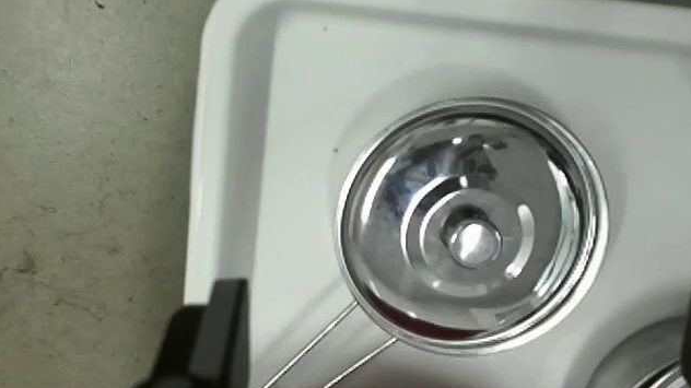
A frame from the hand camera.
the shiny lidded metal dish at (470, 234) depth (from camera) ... 285 mm
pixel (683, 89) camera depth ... 308 mm
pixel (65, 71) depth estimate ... 1060 mm
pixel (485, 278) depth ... 291 mm
